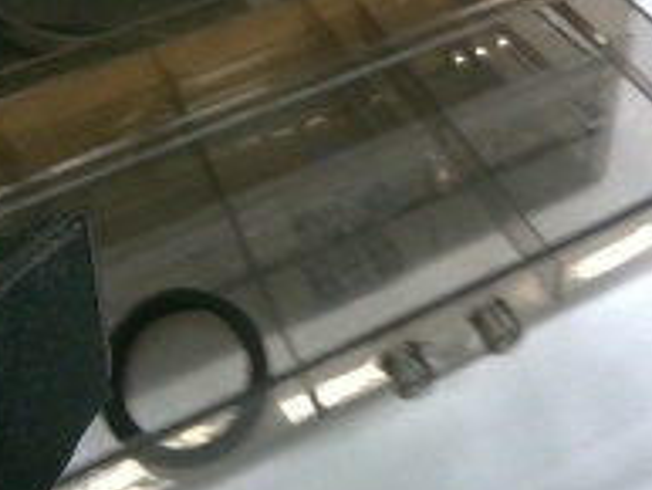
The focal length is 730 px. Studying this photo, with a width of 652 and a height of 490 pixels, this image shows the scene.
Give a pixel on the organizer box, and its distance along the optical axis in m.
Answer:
(326,160), 0.237 m

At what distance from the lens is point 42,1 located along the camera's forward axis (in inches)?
11.47

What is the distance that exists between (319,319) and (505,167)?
0.300 feet

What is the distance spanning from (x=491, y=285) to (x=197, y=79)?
0.20 m

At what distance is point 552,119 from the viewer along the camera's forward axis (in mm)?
257

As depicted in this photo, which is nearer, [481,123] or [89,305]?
[89,305]

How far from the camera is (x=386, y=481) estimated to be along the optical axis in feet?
0.80

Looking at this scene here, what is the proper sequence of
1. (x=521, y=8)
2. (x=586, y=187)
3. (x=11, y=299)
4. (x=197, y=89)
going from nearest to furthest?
(x=11, y=299)
(x=521, y=8)
(x=586, y=187)
(x=197, y=89)

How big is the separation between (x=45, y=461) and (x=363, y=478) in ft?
0.59

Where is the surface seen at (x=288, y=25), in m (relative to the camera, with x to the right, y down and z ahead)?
(-0.017, -0.101, 0.334)

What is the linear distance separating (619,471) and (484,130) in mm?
121

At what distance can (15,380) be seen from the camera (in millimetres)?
75

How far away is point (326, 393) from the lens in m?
0.18

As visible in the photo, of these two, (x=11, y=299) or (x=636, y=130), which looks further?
(x=636, y=130)

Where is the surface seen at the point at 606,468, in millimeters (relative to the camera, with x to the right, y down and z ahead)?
(91, 72, 234)

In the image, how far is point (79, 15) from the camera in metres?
0.30

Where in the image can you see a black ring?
[190, 373]

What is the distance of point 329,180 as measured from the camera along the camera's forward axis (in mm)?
240

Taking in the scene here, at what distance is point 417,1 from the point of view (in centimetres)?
33.7
